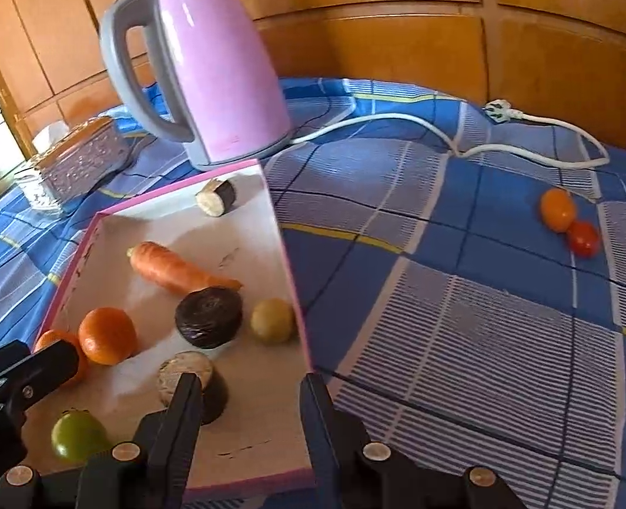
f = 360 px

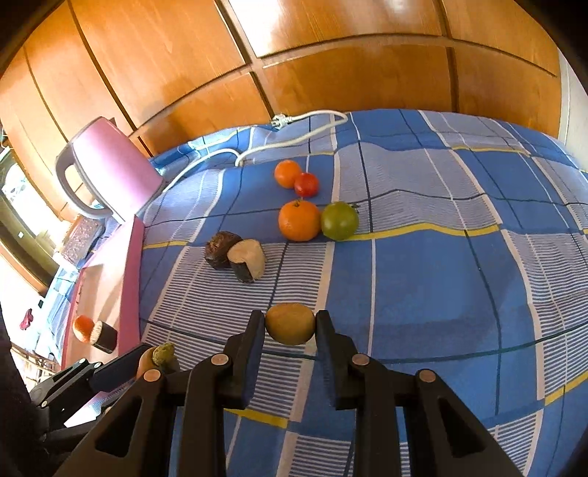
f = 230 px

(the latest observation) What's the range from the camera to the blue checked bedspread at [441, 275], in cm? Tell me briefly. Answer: Close to 14.0 centimetres.
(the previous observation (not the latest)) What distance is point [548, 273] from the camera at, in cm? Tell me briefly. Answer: Maybe 22.6 centimetres.
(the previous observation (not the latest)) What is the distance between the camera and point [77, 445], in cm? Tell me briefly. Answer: The depth is 13.7 centimetres.
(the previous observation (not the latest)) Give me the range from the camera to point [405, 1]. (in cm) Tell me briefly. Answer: Depth: 38.6 centimetres.
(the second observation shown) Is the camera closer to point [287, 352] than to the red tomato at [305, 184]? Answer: yes
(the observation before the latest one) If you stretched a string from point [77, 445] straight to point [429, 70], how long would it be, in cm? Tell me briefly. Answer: Somewhere around 54.6 centimetres.
